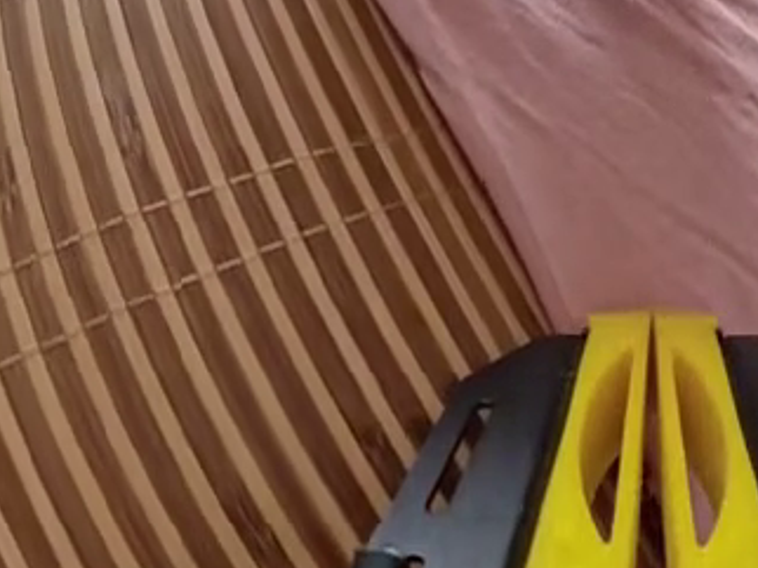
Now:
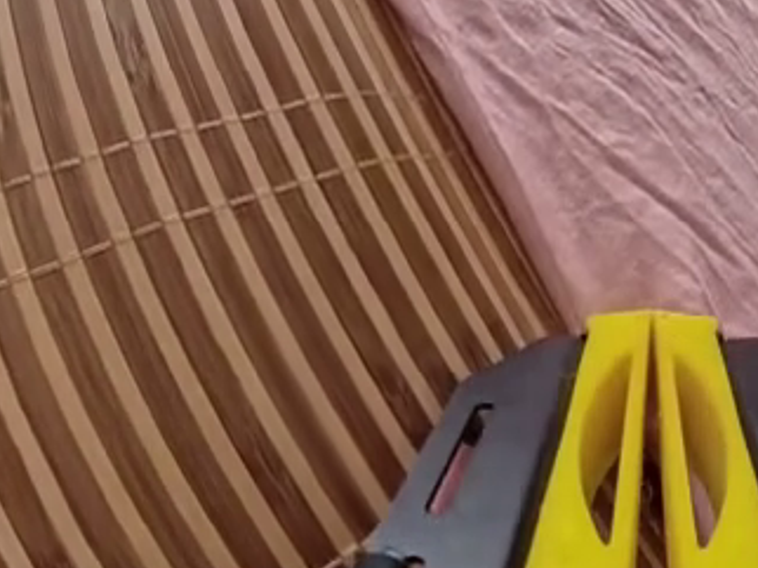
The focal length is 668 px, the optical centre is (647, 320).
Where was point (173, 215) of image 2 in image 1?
[164, 285]
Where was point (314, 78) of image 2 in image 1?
[304, 134]
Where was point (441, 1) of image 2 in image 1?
[453, 32]
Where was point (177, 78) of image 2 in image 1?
[170, 148]
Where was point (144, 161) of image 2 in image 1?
[138, 234]
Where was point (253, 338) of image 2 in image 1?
[240, 398]
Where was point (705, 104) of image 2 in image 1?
[748, 113]
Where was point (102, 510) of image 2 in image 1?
[105, 556]
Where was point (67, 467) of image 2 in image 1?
[75, 519]
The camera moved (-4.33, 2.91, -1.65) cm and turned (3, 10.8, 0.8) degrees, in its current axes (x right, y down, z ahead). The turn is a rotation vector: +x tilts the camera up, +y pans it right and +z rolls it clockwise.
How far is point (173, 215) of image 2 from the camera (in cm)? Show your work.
In image 1: (164, 285)
Lens distortion: too large to triangulate
Depth ≈ 15.9 cm
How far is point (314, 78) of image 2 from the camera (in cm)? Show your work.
In image 1: (304, 134)
Lens distortion: too large to triangulate
Depth ≈ 20.3 cm
